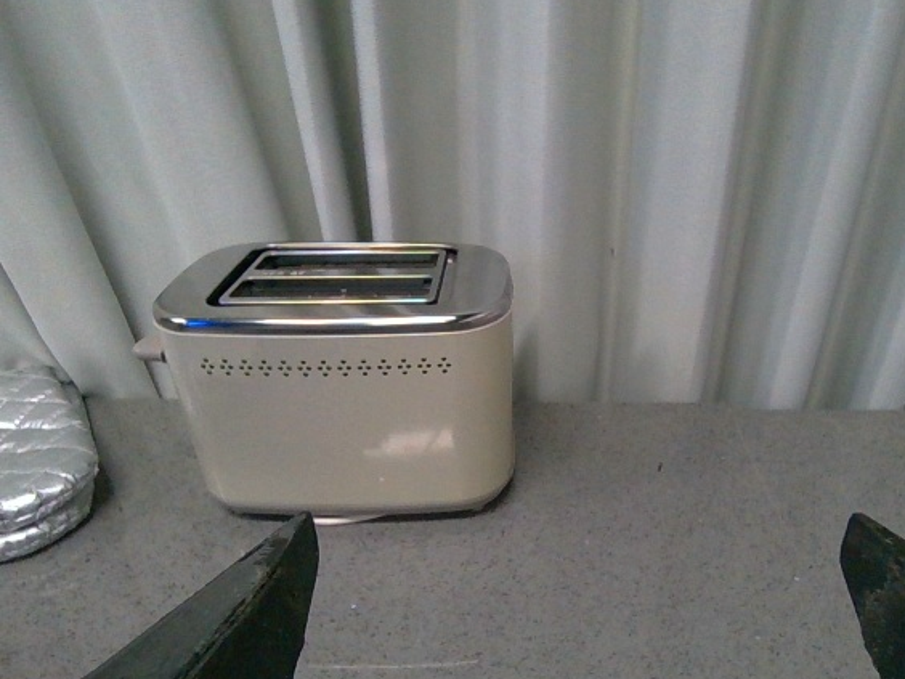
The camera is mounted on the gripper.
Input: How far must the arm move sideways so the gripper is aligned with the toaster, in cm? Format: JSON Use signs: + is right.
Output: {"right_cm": -12.4}
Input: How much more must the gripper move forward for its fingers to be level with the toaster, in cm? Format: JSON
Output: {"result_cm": 30.2}
